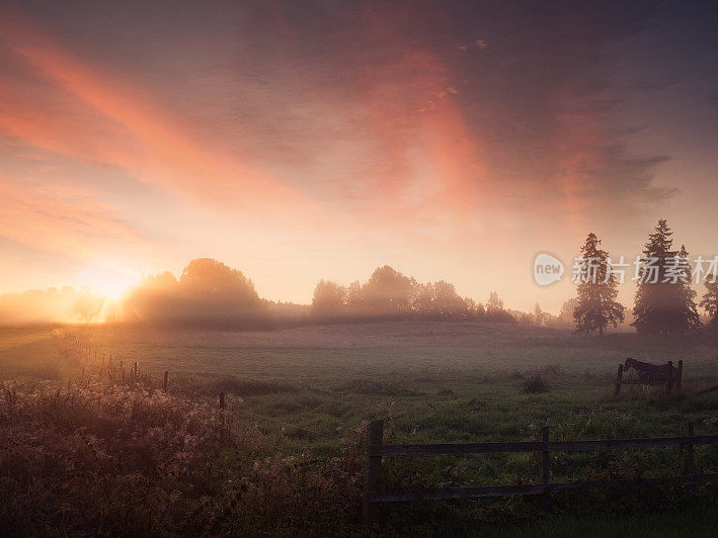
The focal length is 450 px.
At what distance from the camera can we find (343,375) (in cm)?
3254

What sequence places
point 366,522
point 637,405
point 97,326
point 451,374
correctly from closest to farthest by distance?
point 366,522 < point 637,405 < point 451,374 < point 97,326

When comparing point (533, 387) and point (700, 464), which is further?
point (533, 387)

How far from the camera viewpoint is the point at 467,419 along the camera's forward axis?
17.5 metres

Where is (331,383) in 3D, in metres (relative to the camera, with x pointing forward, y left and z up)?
(27.99, 1.72, -7.16)

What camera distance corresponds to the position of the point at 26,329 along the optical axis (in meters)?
59.4

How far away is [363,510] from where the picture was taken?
7.24 m

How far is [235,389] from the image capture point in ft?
79.1

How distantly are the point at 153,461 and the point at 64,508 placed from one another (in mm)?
2839

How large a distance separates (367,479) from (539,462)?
22.1 feet

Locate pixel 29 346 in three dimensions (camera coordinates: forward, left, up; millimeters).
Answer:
(43673, 32202, -7610)

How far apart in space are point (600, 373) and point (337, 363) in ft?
71.1

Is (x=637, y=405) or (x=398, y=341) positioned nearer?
(x=637, y=405)

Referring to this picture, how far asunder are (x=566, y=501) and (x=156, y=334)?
222 feet

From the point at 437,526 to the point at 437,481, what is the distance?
0.67 metres

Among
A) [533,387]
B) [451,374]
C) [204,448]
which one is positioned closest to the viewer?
[204,448]

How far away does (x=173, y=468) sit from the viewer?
8.56 meters

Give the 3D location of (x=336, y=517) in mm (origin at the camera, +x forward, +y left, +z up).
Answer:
(7274, 364, -4020)

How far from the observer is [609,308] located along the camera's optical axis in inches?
2555

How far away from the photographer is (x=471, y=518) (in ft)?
25.3

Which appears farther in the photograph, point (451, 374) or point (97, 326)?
point (97, 326)

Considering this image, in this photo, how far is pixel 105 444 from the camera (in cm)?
968

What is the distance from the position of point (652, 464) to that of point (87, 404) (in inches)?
574
